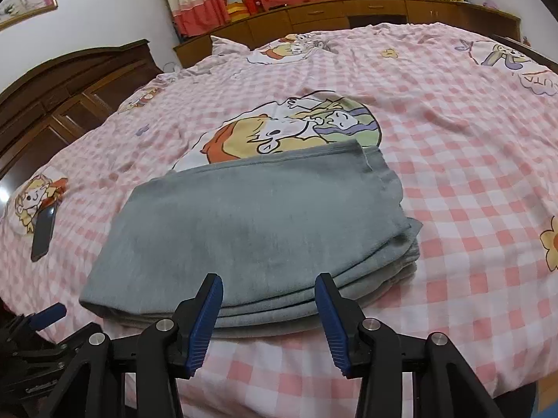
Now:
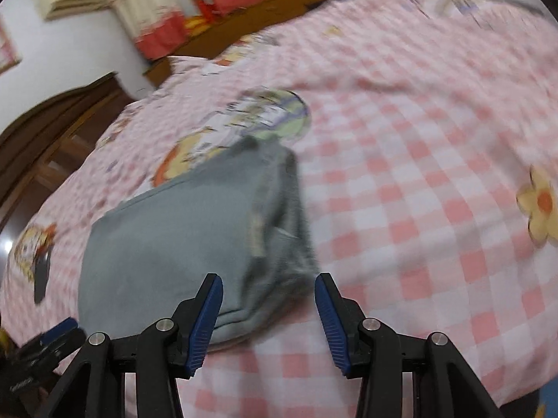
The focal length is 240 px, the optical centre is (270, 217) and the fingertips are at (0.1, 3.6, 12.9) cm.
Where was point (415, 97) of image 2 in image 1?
[471, 140]
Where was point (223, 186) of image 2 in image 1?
[317, 178]
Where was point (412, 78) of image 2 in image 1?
[470, 122]
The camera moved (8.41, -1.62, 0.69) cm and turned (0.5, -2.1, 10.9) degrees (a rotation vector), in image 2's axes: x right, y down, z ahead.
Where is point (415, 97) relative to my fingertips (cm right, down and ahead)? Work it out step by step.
In image 1: (471, 140)
Lens distortion: too large to triangulate
Depth: about 18.6 cm
Right of the camera: about 14.7 cm
Down from the camera: about -12.1 cm
From the fingertips = (right, down, depth) - fingertips = (14.7, -12.1, 18.6) - (0.1, 3.6, 12.9) = (14.6, -15.7, 5.7) cm
Between the fingers? no
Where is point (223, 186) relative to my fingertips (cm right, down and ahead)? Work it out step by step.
In image 1: (317, 178)
Lens distortion: small
Corrected for the turn = (317, 178) rotated by (-0.5, 2.1, -10.9) degrees = (318, 171)
Parallax in x = 318 - 223 = 95 px
Pixels from centre = 318 - 270 = 48 px
Depth = (focal length * move right - pixels from centre * move ahead) / parallax = (240 * 8.41 - 48 * 0.69) / 95 = (2018.4 - 33.12) / 95 = 1985.28 / 95 = 20.9 cm
Right of the camera = (x - centre x) * depth / focal length = (223 - 270) * 20.9 / 240 = -4.1 cm
Down from the camera = (y - centre y) * depth / focal length = (186 - 217) * 20.9 / 240 = -2.7 cm
From the fingertips = (right, down, depth) - fingertips = (-4.1, -2.7, 20.9) - (0.1, 3.6, 12.9) = (-4.2, -6.3, 8.0) cm
Between the fingers? no
